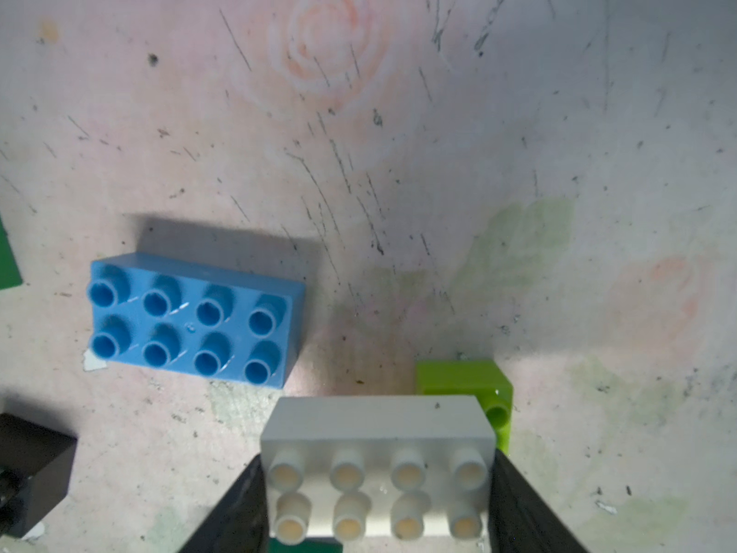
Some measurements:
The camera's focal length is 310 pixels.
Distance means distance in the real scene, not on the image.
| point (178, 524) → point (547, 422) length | 17.3cm. |
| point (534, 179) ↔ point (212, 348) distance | 12.1cm. |
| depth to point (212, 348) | 9.9cm. |
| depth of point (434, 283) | 11.8cm. |
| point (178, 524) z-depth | 14.3cm. |
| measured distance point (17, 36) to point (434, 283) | 16.0cm. |
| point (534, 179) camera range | 11.0cm. |
